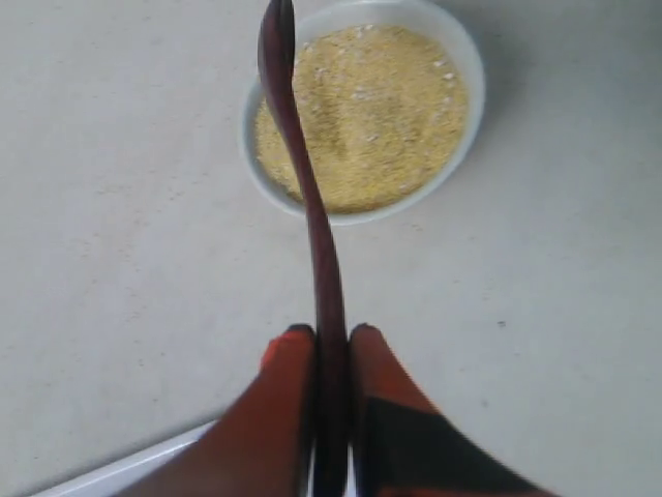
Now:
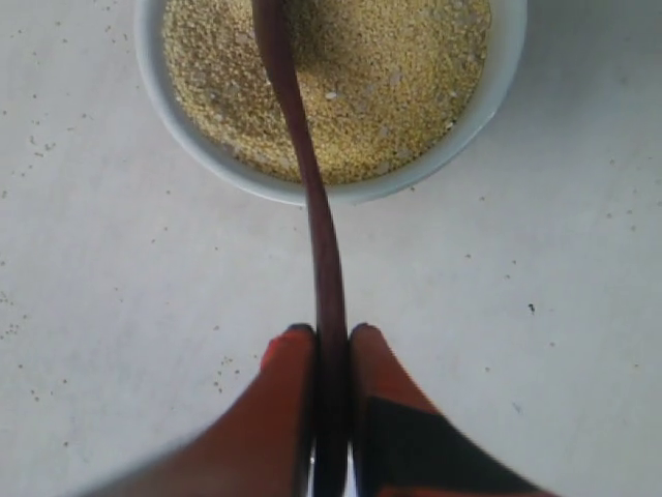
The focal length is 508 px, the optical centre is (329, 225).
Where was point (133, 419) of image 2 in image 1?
[205, 387]
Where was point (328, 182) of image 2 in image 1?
[346, 212]
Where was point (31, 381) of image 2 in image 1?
[142, 352]
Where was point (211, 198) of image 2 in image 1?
[278, 232]
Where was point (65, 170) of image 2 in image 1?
[187, 209]
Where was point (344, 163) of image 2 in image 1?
[360, 202]
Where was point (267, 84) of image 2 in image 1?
[315, 150]
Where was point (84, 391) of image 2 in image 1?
[175, 363]
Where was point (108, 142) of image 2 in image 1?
[216, 191]
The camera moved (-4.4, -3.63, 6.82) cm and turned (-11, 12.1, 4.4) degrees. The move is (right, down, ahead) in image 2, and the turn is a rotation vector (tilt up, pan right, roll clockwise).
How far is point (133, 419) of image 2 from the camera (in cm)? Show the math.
Match in image 1: (205, 387)
Lens distortion: small
Corrected for the turn = (205, 387) rotated by (11, -12.1, -4.4) degrees = (102, 306)
Parallax in y = 306 − 419 = -113 px
Pixels from centre = 306 − 225 = 81 px
Depth = (focal length × move down − pixels from centre × move ahead) / parallax = (508 × (-3.63) − 81 × 6.82) / (-113) = (-1844.04 − 552.42) / (-113) = -2396.46 / (-113) = 21.2 cm
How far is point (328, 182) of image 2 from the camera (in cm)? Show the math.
Match in image 1: (346, 212)
Lens distortion: small
Corrected for the turn = (346, 212) rotated by (11, -12.1, -4.4) degrees = (232, 114)
Parallax in x = 232 − 328 = -96 px
Pixels from centre = 232 − 329 = -97 px
Depth = (focal length × move right − pixels from centre × move ahead) / parallax = (508 × (-4.4) − (-97) × 6.82) / (-96) = (-2235.2 − (-661.54)) / (-96) = -1573.66 / (-96) = 16.4 cm
